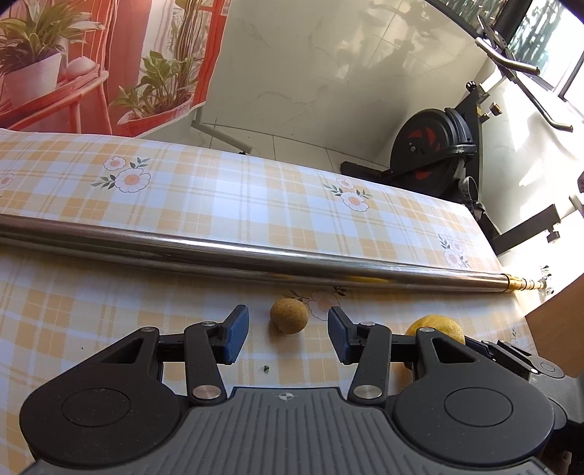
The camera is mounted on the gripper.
i need the depth for the spot at <288, 51>
Measure in cm.
Looks like 95.5 cm.

i need the depth for the checked tablecloth @ <183, 205>
Measure in cm.
Looks like 25.1 cm.

i need the depth for the long steel tube @ <256, 254>
Measure in cm.
Looks like 20.8 cm.

i need the depth for the small round brown fruit @ <289, 315>
Measure in cm.
Looks like 19.6 cm.

i need the depth for the exercise bike @ <434, 154>
Measure in cm.
Looks like 97.0 cm.

i need the depth for the spot at <429, 181>
Measure in cm.
Looks like 102.3 cm.

